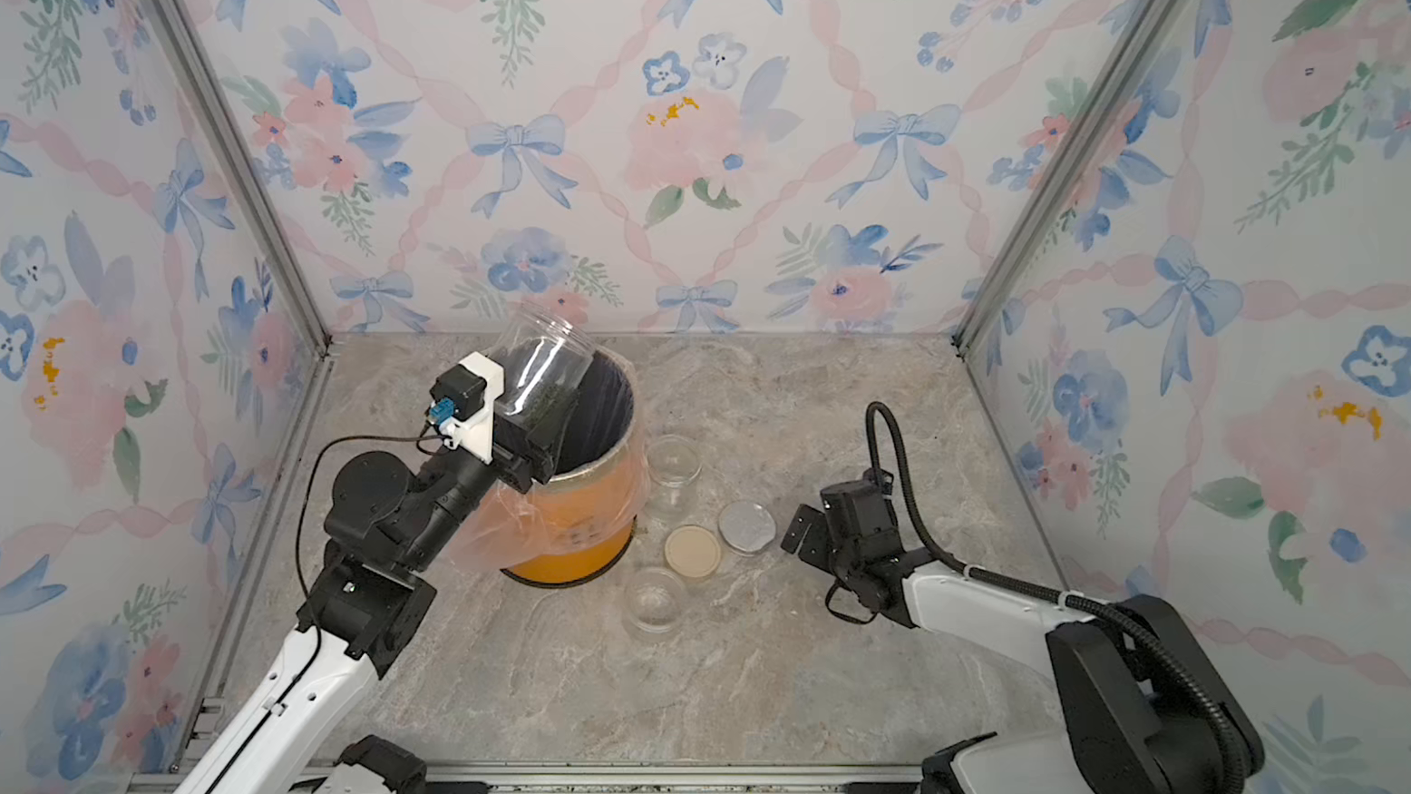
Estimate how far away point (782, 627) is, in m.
0.904
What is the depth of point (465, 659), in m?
0.872
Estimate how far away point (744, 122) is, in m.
0.963
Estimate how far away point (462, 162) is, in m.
1.013
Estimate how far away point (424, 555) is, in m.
0.557
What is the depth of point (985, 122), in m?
0.956
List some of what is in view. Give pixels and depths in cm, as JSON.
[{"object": "beige jar lid", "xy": [692, 552], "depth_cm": 95.4}, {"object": "glass jar with tea leaves", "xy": [674, 463], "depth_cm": 94.2}, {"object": "grey metal jar lid", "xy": [746, 527], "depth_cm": 99.0}]
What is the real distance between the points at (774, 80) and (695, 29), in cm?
13.2
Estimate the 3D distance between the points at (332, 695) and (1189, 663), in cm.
59.1
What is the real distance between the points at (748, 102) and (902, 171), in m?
0.269
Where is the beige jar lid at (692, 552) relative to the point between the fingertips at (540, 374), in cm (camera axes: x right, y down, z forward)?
18.3, 23.5, 31.8
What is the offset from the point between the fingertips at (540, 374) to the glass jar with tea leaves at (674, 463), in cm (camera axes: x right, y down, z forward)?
15.7, 10.8, 30.5
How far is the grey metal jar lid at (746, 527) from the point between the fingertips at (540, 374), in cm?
48.9
